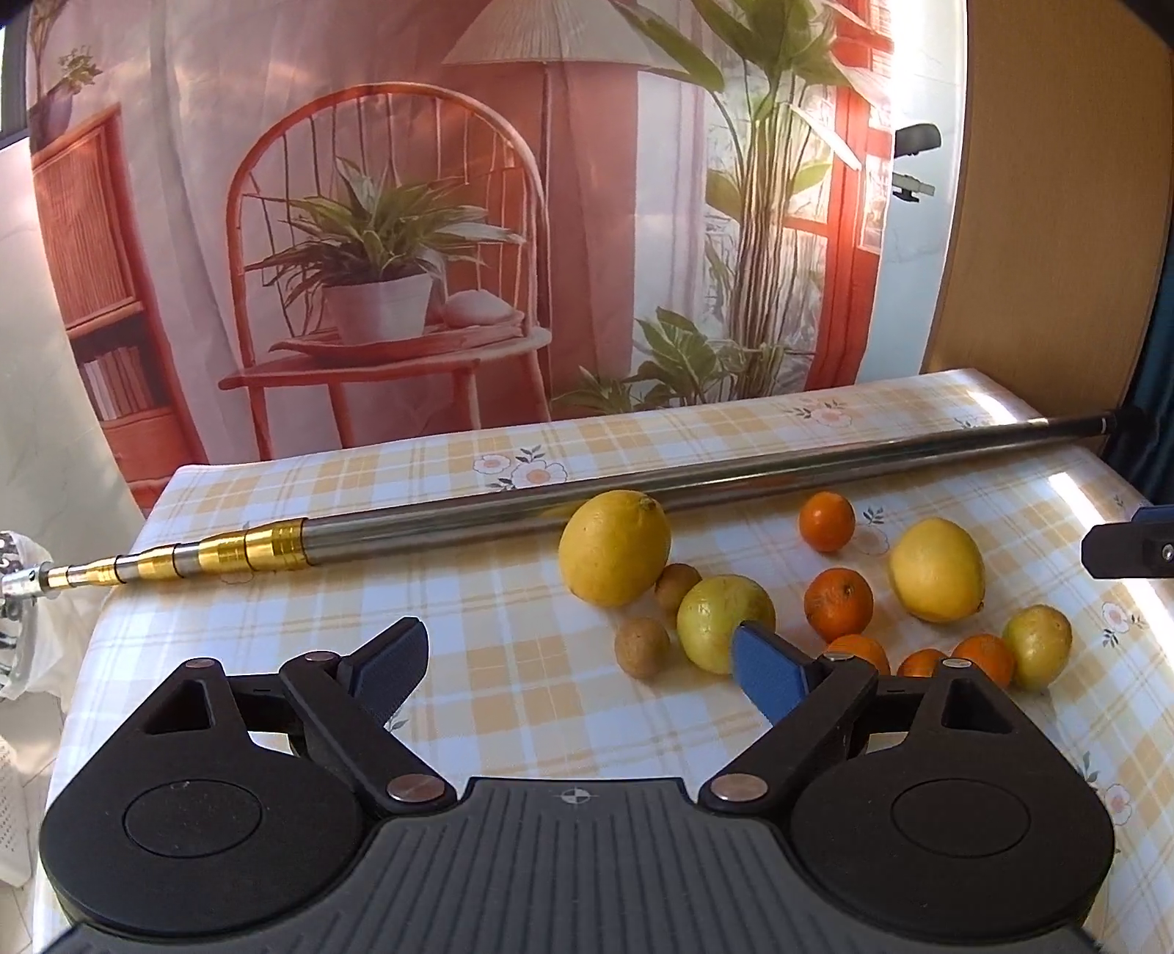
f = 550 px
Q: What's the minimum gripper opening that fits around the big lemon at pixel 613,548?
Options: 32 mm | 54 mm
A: 54 mm
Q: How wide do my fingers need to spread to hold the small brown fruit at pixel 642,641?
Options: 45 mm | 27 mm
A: 27 mm
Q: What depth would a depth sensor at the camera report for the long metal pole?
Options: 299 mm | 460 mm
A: 299 mm
